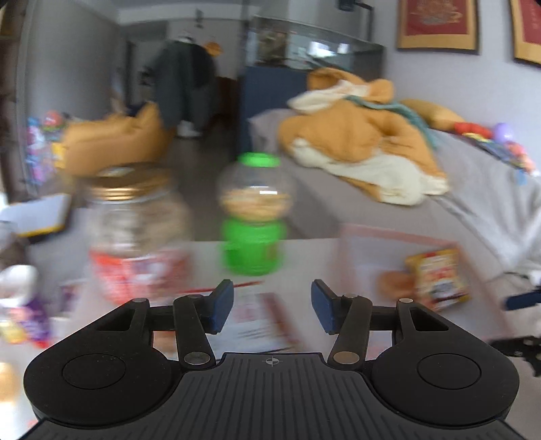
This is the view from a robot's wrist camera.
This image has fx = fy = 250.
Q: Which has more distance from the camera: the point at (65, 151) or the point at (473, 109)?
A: It's the point at (65, 151).
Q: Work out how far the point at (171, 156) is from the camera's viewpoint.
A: Depth: 257 centimeters.
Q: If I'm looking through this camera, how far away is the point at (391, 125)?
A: 97 centimeters or so.
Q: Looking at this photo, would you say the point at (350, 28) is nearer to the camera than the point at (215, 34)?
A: yes
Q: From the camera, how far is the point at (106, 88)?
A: That's 316 centimeters.
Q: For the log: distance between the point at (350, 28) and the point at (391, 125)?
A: Around 142 centimeters.
